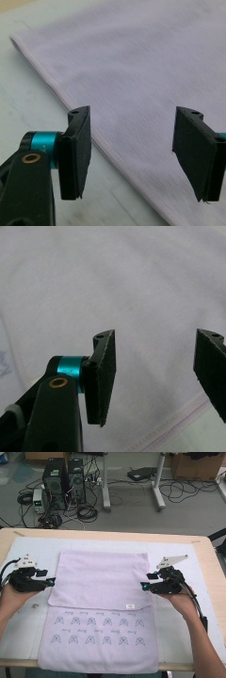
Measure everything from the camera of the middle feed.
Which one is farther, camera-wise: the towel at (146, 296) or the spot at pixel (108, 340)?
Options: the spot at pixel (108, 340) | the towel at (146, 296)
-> the towel at (146, 296)
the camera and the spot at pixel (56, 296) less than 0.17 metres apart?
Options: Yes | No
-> No
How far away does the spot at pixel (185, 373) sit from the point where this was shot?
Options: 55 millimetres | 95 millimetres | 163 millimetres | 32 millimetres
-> 163 millimetres
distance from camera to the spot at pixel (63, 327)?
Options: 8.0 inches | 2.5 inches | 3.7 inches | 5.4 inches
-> 8.0 inches
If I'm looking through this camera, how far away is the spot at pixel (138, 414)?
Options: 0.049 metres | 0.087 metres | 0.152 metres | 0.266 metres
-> 0.152 metres
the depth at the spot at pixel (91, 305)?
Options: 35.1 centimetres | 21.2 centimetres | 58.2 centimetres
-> 21.2 centimetres
